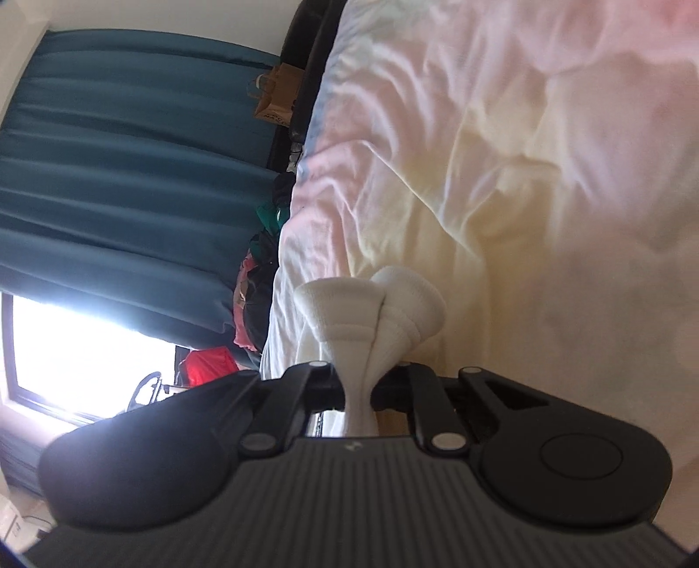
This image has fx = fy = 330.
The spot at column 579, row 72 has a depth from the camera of twelve centimetres.
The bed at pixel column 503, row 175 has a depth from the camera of eighteen centimetres.
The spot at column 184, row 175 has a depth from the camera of one hundred thirty-six centimetres.
